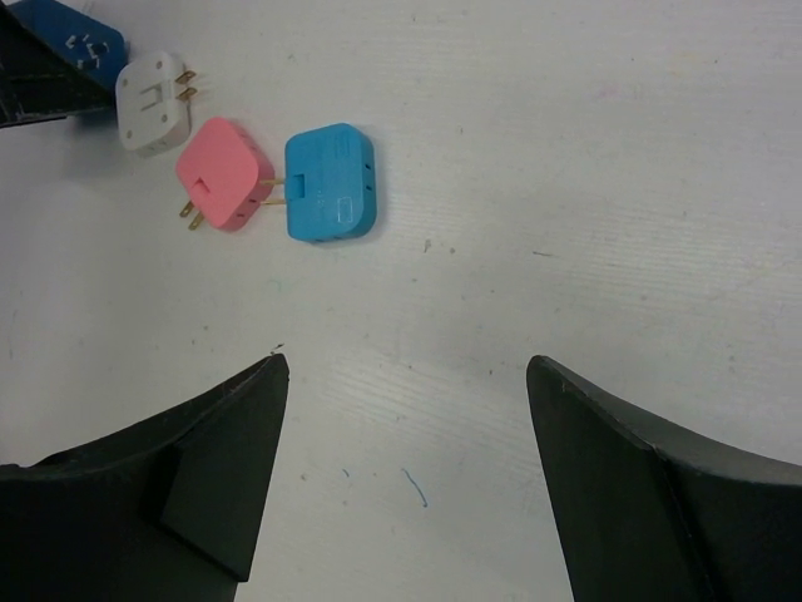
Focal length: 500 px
**Does the white plug at pixel (154,94) lie within pixel columns 0 to width / 2?**
yes

**Is the white plug at pixel (154,94) in the direction the gripper goes when it moves right in the camera image?**
no

**If the robot's leftward approach in the camera view was meant to end in line with the pink plug at pixel (227,176), which error did it make, stopped short or overshot?**
stopped short

**In the camera's view, which direction should the gripper travel to get farther from the pink plug at pixel (227,176), right or left?**
right

